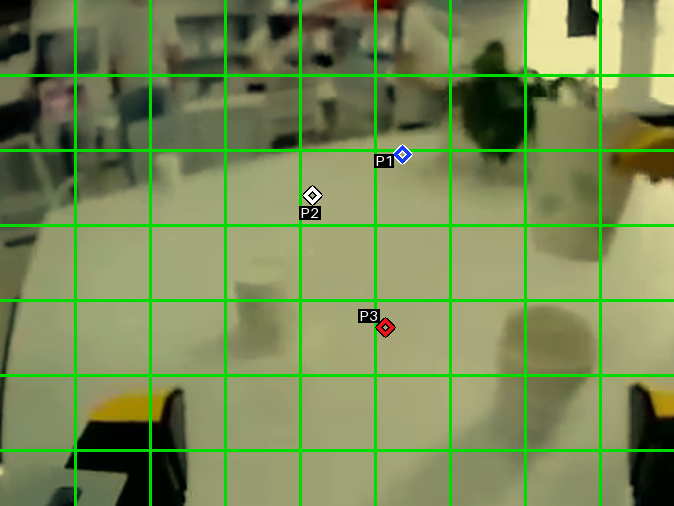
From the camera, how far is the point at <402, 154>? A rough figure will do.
1120 millimetres, roughly.
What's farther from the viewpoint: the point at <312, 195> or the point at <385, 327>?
That's the point at <312, 195>.
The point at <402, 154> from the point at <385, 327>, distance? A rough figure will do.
They're about 798 millimetres apart.
